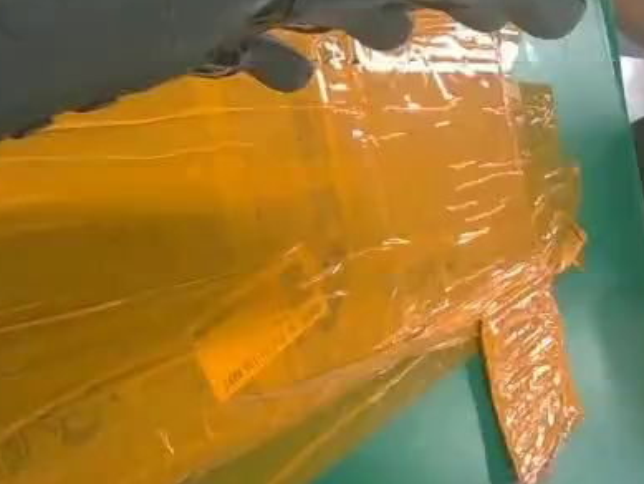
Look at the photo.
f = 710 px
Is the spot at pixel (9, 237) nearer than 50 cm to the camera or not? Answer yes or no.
yes
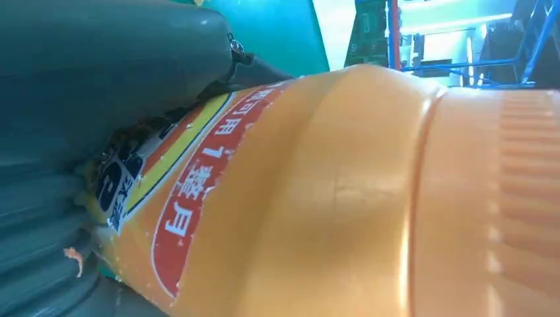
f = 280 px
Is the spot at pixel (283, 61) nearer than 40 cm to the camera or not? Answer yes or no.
no
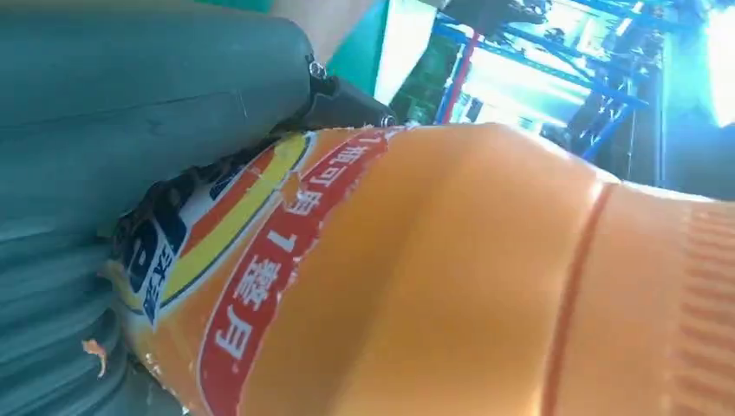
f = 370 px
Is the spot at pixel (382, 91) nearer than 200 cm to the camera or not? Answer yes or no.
yes
